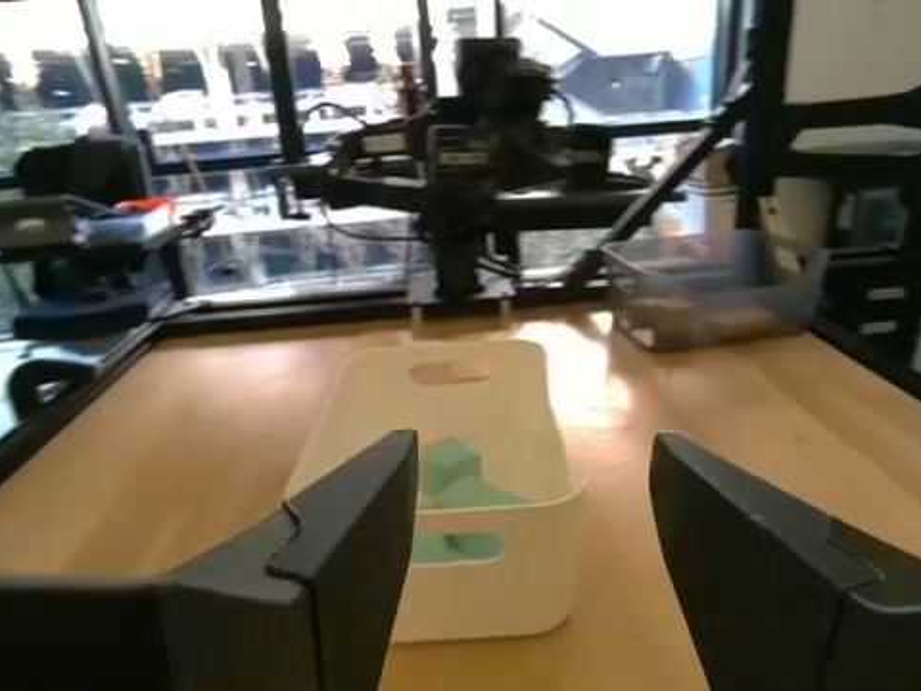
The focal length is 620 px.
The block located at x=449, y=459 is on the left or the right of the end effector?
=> Left
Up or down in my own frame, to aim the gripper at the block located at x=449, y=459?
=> Down
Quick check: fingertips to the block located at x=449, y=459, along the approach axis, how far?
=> About 0.252 m
